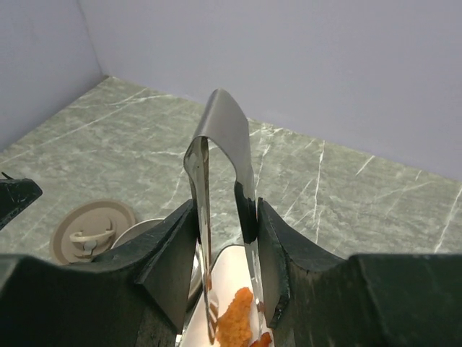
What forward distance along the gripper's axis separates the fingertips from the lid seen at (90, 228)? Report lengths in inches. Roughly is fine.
Approx. 4 in.
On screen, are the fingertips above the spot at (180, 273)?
Yes.
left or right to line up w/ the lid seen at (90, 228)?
Left.
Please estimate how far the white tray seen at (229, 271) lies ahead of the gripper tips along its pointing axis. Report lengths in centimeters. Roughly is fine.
Approx. 5 cm.
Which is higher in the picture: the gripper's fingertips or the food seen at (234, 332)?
The gripper's fingertips.
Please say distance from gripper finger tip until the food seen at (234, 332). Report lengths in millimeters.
Approx. 222 mm.
